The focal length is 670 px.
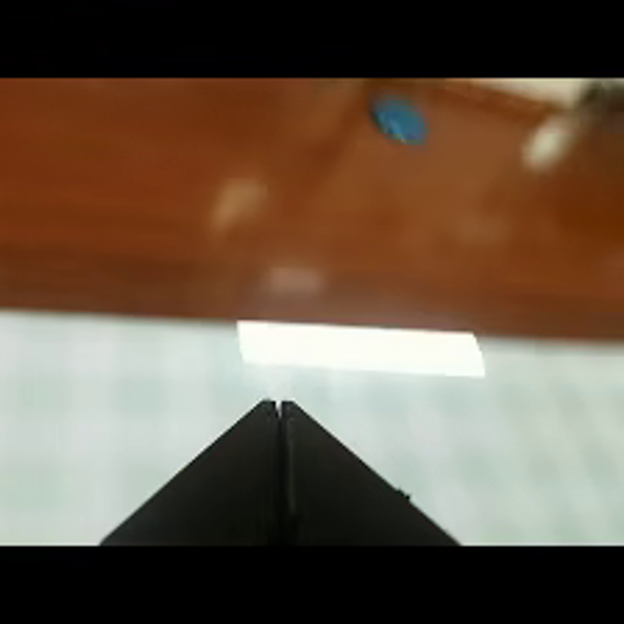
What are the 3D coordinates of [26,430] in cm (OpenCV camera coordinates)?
(-19.3, 7.9, 48.9)

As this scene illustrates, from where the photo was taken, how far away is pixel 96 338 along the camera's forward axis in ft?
1.83

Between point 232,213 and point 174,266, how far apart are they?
10.8 cm

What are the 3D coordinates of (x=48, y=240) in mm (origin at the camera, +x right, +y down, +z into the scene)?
(-216, -73, 598)

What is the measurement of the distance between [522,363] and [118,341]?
43.4 centimetres

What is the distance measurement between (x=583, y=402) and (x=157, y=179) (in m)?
0.52

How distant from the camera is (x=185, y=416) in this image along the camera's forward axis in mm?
543

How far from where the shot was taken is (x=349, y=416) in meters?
0.60

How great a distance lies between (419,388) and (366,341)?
7.0 cm

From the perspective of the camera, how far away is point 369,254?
748 mm

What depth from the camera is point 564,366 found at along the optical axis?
75.6 centimetres

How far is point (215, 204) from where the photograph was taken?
27.77 inches

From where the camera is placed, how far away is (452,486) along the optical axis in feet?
1.98

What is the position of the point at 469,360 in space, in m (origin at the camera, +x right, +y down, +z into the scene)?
(0.188, 0.040, 0.703)

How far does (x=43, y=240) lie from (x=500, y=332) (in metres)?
0.49

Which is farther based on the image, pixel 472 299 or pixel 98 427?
pixel 472 299

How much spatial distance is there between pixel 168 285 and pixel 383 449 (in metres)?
0.25

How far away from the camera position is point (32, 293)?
0.56 meters

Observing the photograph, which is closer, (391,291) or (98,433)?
(98,433)

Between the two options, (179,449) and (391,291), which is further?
(391,291)

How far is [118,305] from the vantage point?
0.59 metres
